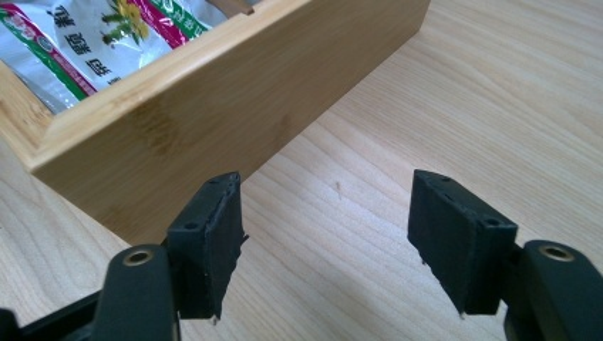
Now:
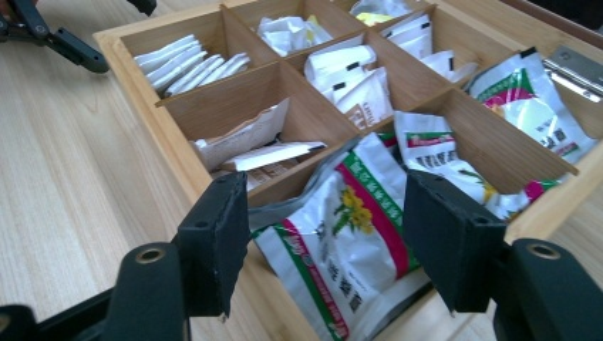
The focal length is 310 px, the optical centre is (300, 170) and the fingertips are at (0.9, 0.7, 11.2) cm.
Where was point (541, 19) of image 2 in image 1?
out of view
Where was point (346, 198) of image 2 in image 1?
[121, 7]
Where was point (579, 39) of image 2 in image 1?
out of view
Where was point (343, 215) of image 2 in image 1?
[120, 26]
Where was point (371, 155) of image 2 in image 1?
out of view
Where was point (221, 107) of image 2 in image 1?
out of view
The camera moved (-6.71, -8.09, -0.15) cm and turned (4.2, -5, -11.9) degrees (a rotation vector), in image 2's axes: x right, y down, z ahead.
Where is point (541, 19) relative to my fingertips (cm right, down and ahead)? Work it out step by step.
Match in image 1: out of view, so can't triangulate
Estimated depth ≈ 19.8 cm
Right of the camera ≈ 15.5 cm
Down from the camera ≈ -9.8 cm
Offset = (right, down, depth) - fingertips = (15.5, -9.8, 19.8) - (0.9, 0.7, 11.2) = (14.6, -10.5, 8.6) cm
If I closed now, would that point be between the fingertips? no
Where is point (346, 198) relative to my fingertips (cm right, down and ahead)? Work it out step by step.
Match in image 1: (121, 7)
Lens distortion: small
Corrected for the turn = (121, 7) rotated by (-4.2, 5, 11.9) degrees = (193, 13)
Shift in y = 13 - 198 = -185 px
Pixels from centre = 13 - 170 = -157 px
Depth = (focal length · move down - pixels from centre · move ahead) / shift = (310 · (-8.09) - (-157) · (-0.15)) / (-185) = (-2507.9 - 23.55) / (-185) = -2531.45 / (-185) = 13.7 cm
Right of the camera = (x - centre x) · depth / focal length = (346 - 300) · 13.7 / 310 = 2.0 cm
Down from the camera = (y - centre y) · depth / focal length = (198 - 170) · 13.7 / 310 = 1.2 cm
Offset = (right, down, depth) - fingertips = (2.0, 1.2, 13.7) - (0.9, 0.7, 11.2) = (1.1, 0.5, 2.5) cm
If I closed now, would that point be between the fingertips? no
